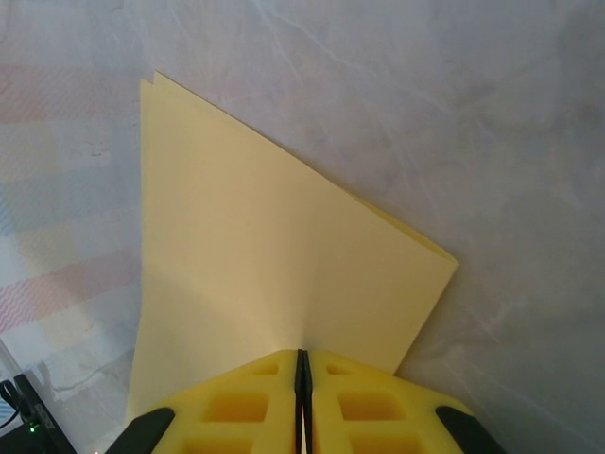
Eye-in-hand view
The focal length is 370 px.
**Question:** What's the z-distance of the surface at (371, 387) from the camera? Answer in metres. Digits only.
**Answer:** 0.069

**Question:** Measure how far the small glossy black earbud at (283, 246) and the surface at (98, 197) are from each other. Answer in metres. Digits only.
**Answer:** Not in this picture.

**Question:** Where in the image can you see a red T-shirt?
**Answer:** Not visible.

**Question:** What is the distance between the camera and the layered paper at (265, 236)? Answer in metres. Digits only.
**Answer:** 0.090

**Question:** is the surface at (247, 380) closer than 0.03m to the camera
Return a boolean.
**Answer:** False

